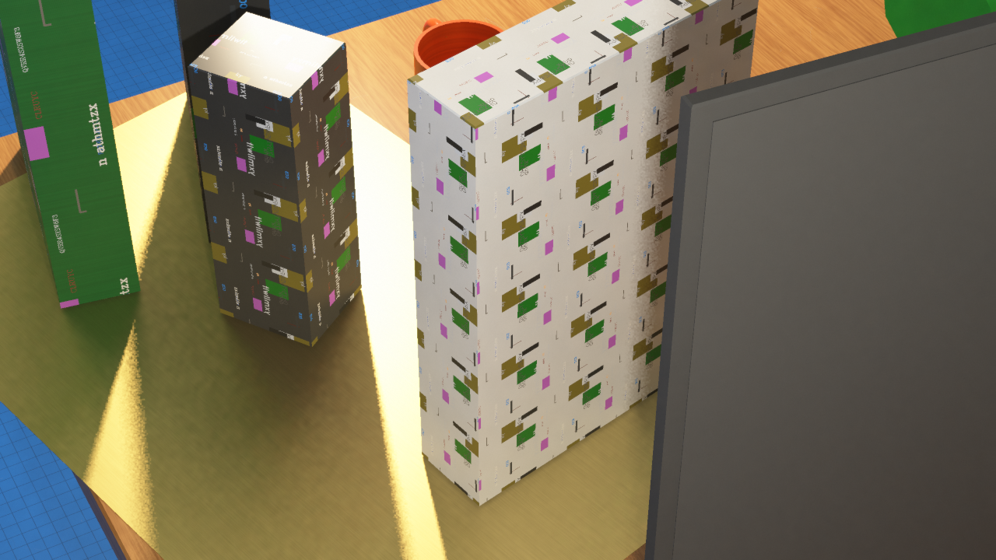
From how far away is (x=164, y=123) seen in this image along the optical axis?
146.4cm

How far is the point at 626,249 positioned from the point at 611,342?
72 millimetres

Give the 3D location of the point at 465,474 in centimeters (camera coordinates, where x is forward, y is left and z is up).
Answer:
(117.8, 2.0, -11.7)

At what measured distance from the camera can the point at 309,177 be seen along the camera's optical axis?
1203 mm

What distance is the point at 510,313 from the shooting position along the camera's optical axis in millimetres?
1096

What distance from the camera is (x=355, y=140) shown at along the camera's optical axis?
144.9 cm

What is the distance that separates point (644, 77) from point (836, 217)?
33.6 cm

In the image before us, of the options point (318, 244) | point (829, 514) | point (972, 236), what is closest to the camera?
point (972, 236)

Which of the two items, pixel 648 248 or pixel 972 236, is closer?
pixel 972 236

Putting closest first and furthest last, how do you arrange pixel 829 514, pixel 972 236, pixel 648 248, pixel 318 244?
pixel 972 236 < pixel 829 514 < pixel 648 248 < pixel 318 244

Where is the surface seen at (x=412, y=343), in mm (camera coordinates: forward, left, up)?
(1289, 57, -42)

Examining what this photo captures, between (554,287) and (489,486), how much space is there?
0.470 feet

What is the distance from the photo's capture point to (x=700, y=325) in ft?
2.46

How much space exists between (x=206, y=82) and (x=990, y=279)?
541mm

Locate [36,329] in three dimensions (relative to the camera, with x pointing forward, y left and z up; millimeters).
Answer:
(1299, 308, -33)

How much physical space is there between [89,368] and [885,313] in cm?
64.2

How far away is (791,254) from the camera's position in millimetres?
745

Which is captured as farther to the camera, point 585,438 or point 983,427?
point 585,438

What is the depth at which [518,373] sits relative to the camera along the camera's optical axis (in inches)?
44.67

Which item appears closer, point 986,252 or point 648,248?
point 986,252

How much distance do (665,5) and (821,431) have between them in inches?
12.80

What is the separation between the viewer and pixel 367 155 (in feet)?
4.71

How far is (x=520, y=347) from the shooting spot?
3.679ft
